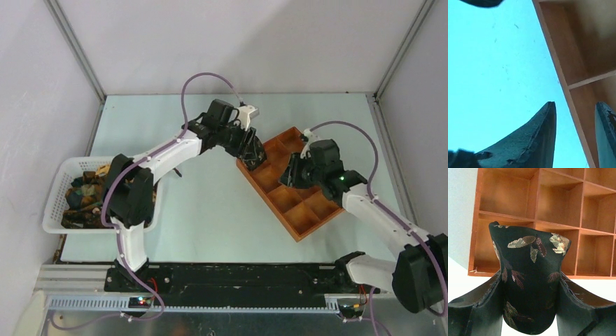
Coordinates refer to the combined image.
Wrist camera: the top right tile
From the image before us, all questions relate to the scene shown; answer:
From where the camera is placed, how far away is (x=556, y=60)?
0.230 m

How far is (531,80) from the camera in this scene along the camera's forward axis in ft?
1.021

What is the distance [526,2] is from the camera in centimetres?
29.8

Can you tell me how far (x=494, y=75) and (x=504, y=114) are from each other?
52 millimetres

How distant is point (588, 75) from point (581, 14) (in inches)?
2.49

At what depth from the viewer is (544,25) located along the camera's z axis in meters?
0.232

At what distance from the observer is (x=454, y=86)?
0.393 metres

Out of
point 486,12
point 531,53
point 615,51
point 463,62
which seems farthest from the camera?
point 463,62

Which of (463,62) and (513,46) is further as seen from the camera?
(463,62)

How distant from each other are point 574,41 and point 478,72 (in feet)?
0.500

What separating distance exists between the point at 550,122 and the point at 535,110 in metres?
0.196

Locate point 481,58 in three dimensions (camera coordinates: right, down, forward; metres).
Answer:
(-0.064, -0.034, 0.354)

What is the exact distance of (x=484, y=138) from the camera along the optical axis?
0.373 metres

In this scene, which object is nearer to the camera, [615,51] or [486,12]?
[615,51]

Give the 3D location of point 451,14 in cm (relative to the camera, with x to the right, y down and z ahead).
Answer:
(-10.9, -9.7, 37.5)

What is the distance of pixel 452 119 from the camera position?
406 millimetres

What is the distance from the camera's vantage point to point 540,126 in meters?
0.105

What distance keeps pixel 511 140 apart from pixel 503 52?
0.804ft

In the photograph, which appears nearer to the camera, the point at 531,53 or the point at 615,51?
the point at 615,51

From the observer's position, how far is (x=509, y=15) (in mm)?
316

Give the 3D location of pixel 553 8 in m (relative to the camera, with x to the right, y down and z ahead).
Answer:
(0.021, -0.073, 0.248)

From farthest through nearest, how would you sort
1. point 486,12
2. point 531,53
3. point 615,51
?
point 486,12 → point 531,53 → point 615,51

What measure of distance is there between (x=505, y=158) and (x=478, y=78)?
0.294 m
